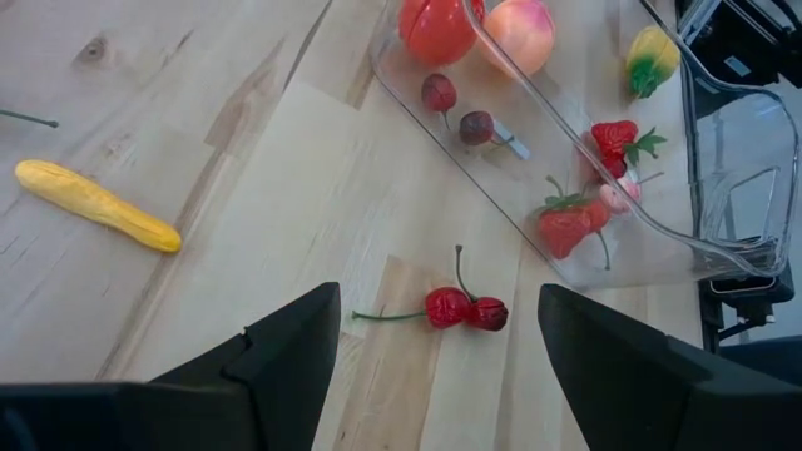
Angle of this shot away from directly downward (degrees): 31
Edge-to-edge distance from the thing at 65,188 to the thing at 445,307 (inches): 4.8
